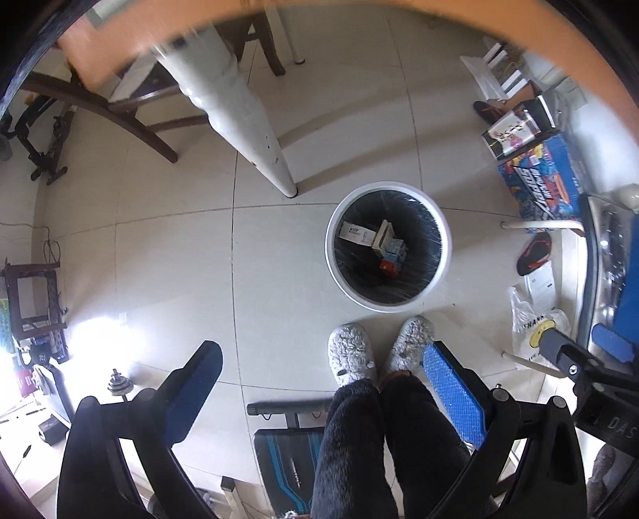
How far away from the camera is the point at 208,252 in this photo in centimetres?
75.1

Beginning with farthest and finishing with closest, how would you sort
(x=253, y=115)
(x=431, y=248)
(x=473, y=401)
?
(x=431, y=248) > (x=253, y=115) > (x=473, y=401)

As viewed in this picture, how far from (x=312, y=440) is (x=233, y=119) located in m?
0.85

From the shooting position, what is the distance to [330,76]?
2.298 ft

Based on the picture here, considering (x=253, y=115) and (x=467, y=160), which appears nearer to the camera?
(x=253, y=115)

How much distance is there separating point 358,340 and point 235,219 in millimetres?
532

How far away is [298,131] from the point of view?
28.27 inches

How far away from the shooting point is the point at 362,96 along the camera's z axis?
27.55 inches

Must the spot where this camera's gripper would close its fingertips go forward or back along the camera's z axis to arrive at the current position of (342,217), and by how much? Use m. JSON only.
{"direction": "forward", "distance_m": 0.342}

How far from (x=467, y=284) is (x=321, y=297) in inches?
19.16

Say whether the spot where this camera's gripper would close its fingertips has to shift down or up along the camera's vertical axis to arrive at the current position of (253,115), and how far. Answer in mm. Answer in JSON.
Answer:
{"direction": "up", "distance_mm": 241}

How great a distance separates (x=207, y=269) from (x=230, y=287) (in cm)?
10.5

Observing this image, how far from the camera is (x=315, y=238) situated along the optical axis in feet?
2.40

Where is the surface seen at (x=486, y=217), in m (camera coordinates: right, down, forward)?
(0.577, -0.184, 0.696)

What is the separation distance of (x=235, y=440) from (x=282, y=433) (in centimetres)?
28.7

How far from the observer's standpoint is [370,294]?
0.51 meters

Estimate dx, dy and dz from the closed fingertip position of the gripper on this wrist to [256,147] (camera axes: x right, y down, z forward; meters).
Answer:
(-0.100, -0.225, 0.208)

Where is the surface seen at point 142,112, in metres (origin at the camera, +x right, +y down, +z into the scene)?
(-0.847, -0.748, 0.738)

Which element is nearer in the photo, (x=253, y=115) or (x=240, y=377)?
(x=253, y=115)

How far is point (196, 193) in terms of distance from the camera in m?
0.74

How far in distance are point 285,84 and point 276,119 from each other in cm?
17.4

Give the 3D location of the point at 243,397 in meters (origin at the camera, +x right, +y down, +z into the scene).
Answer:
(-0.282, 0.462, 0.766)

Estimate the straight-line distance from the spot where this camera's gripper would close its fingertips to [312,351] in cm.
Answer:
65.5

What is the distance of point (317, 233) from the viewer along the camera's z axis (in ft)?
2.39

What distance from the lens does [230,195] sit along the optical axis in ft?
2.42

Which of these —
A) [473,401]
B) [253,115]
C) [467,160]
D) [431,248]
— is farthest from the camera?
[467,160]

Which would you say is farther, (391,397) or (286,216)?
(286,216)
